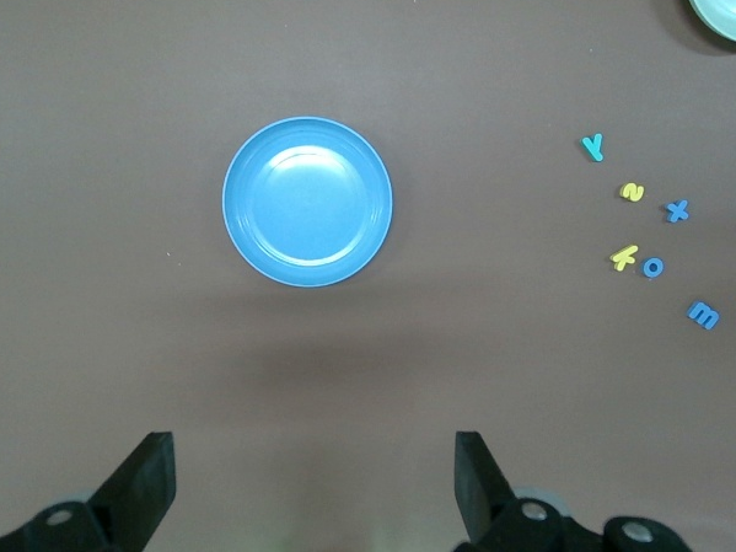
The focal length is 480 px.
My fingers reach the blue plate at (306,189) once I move 4 cm to the left, 11 cm up and 42 cm forward.
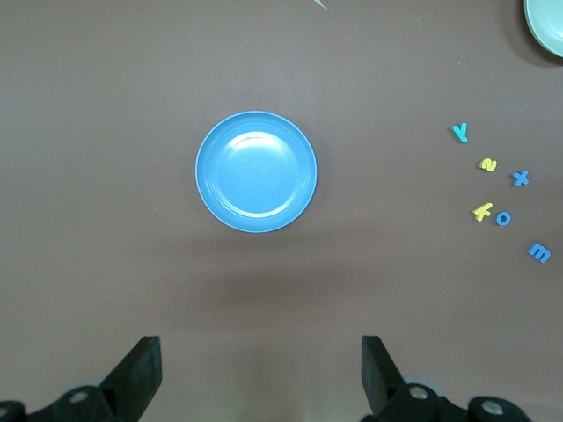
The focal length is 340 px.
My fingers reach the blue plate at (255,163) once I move 4 cm to the left, 11 cm up and 42 cm forward.
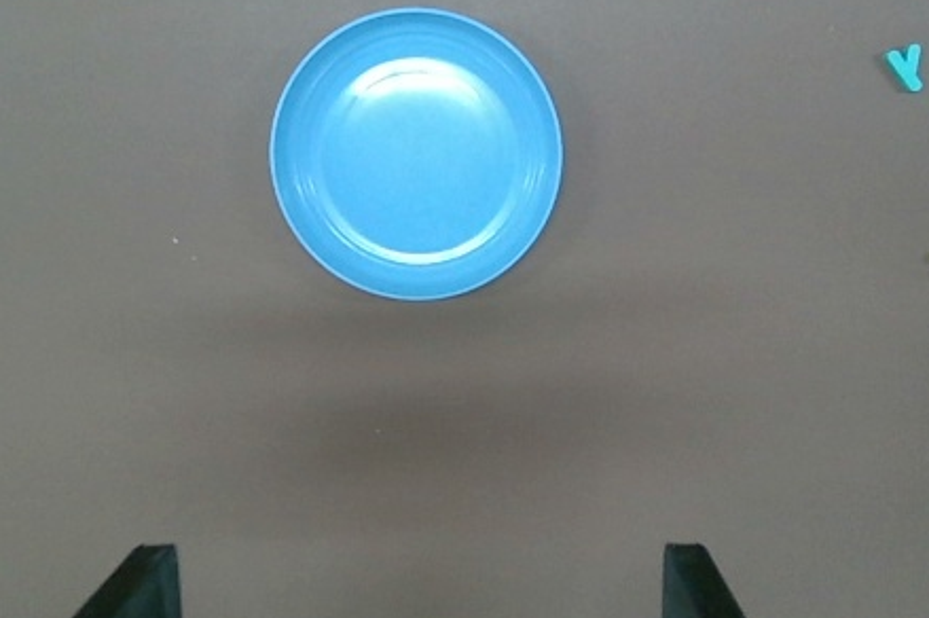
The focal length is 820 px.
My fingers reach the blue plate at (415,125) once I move 3 cm to the left, 11 cm up and 42 cm forward.
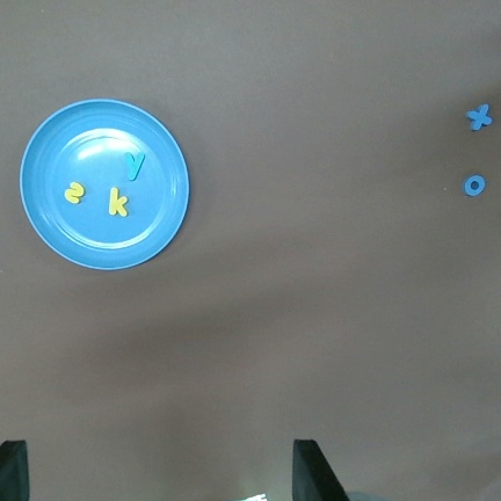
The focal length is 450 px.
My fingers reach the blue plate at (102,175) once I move 10 cm to the left, 15 cm up and 39 cm forward.
